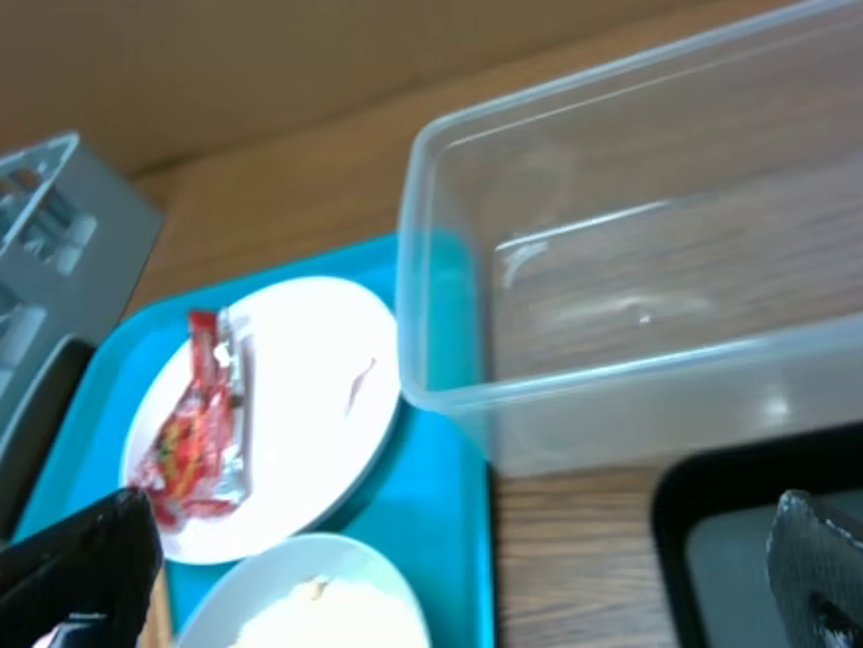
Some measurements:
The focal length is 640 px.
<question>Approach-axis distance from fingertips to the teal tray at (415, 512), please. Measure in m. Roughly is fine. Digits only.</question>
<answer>0.17</answer>
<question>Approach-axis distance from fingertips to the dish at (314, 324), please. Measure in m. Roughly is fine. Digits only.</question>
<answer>0.31</answer>
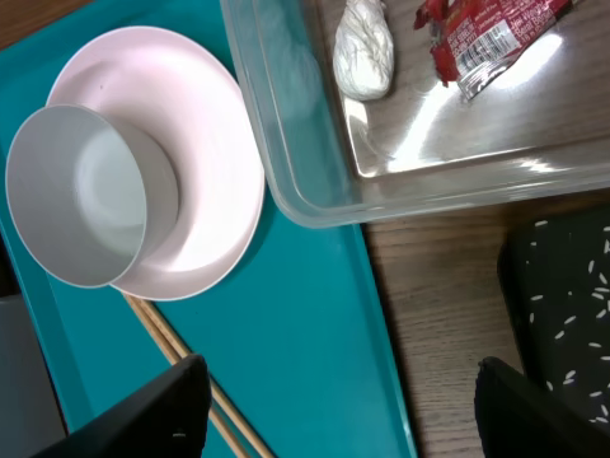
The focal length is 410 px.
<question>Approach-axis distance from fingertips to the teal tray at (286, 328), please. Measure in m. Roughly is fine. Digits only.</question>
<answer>0.17</answer>
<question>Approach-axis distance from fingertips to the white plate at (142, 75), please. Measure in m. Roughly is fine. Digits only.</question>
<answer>0.24</answer>
